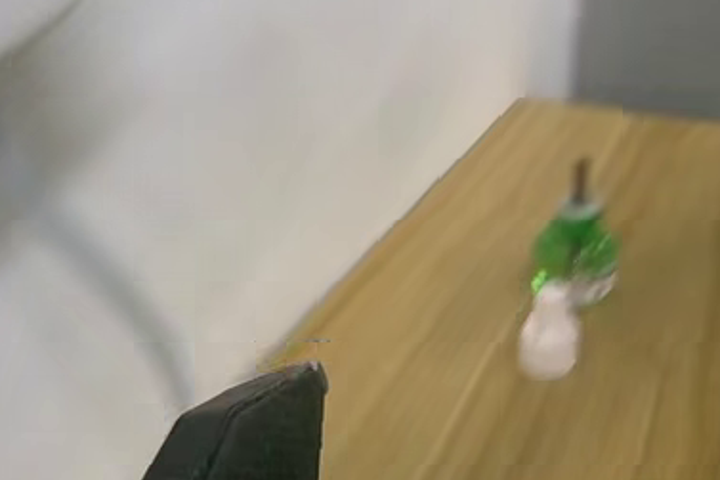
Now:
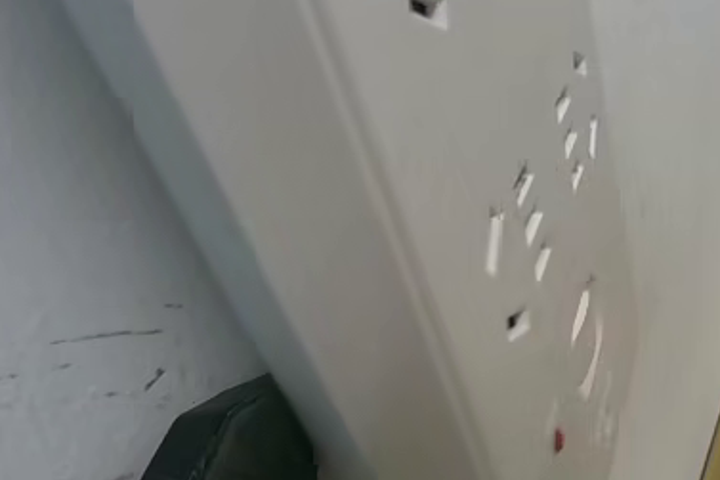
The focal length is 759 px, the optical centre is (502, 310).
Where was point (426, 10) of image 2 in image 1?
out of view
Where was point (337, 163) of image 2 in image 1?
out of view
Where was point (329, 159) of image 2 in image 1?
out of view
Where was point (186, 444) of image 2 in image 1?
on the gripper
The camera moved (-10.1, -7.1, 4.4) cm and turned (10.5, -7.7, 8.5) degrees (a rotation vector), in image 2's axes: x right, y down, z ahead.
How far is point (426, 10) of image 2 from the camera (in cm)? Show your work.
In image 1: out of view, so can't triangulate
Depth ≈ 8.1 cm
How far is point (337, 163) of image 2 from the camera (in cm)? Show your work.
In image 1: out of view, so can't triangulate
Depth ≈ 7.1 cm
